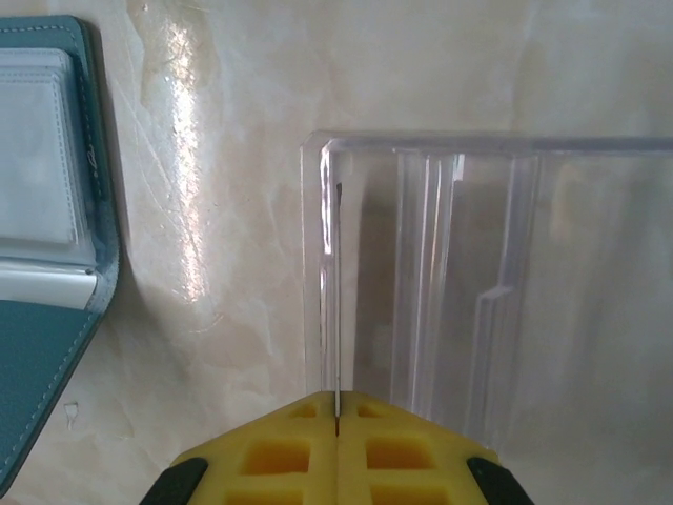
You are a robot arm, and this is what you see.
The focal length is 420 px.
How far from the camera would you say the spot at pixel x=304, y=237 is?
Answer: 5.3in or so.
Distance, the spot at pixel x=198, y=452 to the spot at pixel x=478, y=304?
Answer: ~3.6in
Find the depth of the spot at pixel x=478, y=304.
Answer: 5.0in, roughly.
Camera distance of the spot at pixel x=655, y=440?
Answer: That's 5.0in.
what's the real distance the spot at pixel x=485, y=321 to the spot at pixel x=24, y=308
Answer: 6.2in
